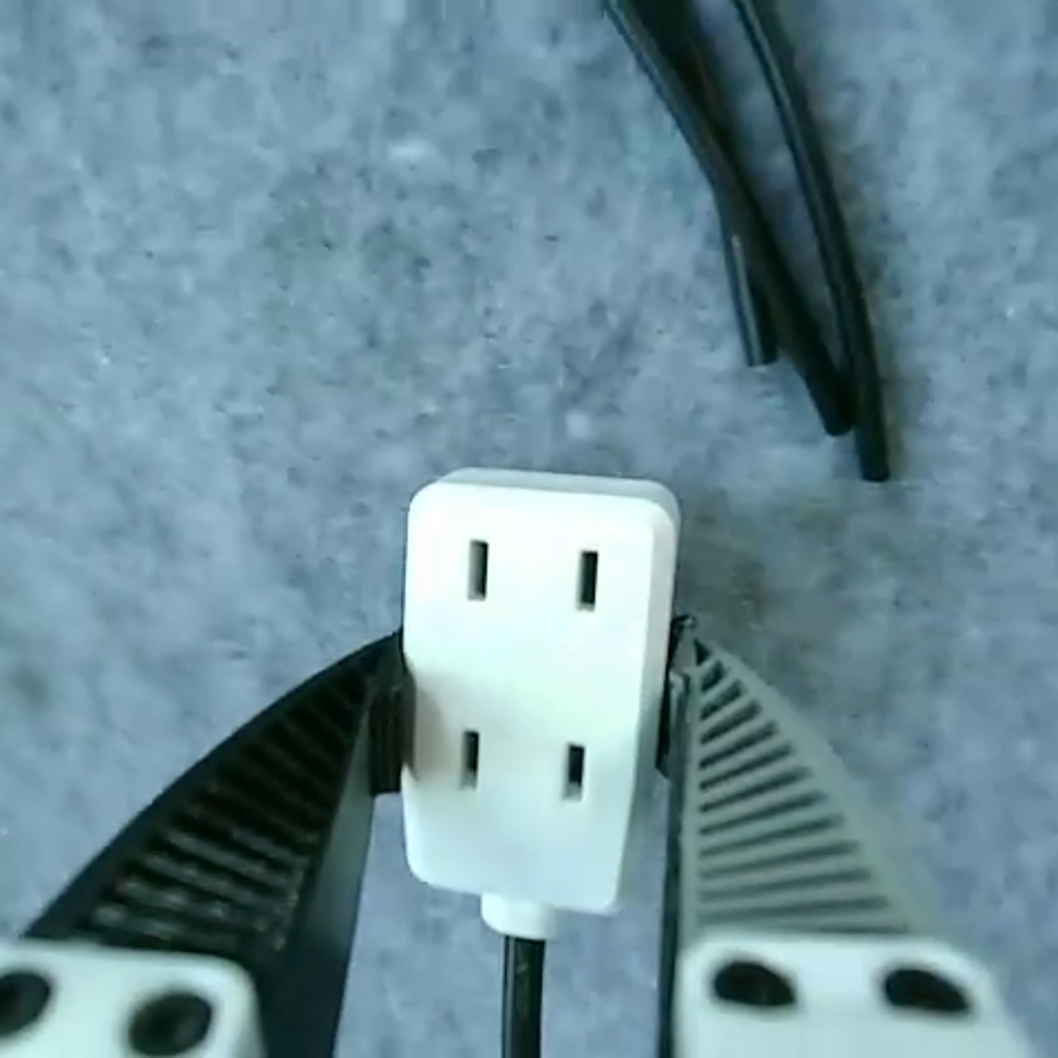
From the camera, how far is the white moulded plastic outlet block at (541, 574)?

11.7 centimeters

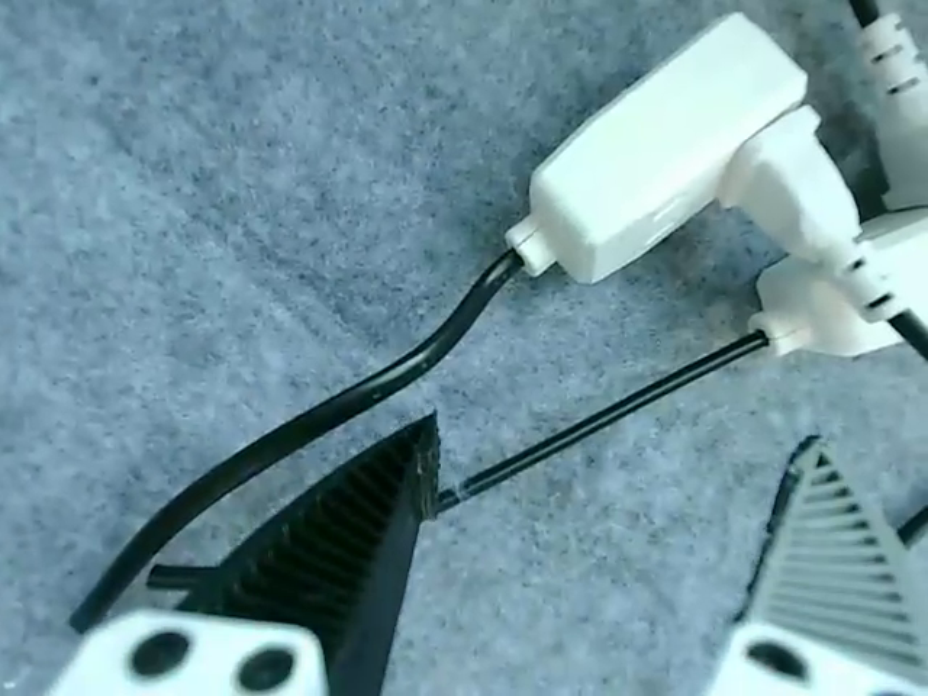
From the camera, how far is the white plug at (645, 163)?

11.3 centimeters

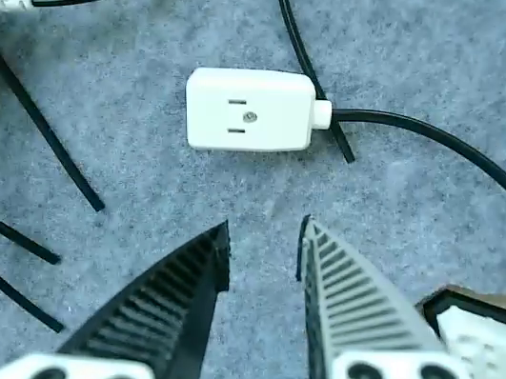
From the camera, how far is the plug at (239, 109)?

15.5 centimeters

